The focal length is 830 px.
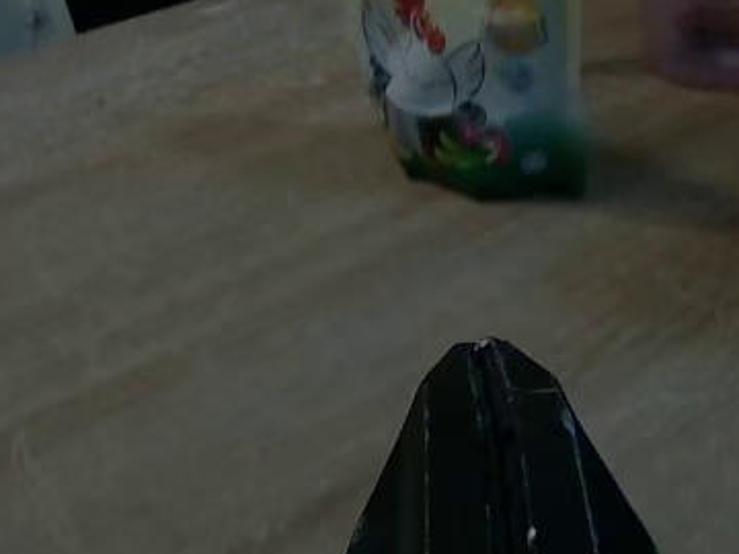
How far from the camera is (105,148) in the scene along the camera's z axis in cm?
44.9

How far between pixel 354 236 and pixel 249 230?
0.05 m

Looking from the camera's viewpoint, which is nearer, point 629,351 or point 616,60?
point 629,351

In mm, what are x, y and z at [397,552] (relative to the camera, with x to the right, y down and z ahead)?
(2, 25, 73)

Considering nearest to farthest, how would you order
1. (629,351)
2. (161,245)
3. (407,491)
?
(407,491) → (629,351) → (161,245)

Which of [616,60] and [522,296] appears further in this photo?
[616,60]

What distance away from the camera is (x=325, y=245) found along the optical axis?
0.33 metres

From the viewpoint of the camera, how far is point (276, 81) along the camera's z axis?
488 millimetres

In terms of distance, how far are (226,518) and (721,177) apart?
0.23 meters

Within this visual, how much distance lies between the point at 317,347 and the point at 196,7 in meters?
0.45

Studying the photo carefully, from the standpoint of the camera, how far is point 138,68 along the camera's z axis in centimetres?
55.0

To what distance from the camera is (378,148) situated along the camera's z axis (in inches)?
15.42

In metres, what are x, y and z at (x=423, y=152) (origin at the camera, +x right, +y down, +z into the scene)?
(0.022, -0.052, 0.346)

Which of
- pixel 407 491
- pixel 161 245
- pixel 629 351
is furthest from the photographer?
pixel 161 245

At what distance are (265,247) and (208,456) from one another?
11.3 cm

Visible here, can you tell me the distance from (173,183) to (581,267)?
0.21 meters

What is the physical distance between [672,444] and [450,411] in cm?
15.5

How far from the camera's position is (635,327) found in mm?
259

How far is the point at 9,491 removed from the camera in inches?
9.70

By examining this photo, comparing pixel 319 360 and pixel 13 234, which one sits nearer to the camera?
pixel 319 360

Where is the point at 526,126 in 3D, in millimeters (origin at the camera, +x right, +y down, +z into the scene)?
(60, -58, 312)

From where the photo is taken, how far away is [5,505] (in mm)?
242

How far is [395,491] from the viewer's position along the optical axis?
82mm
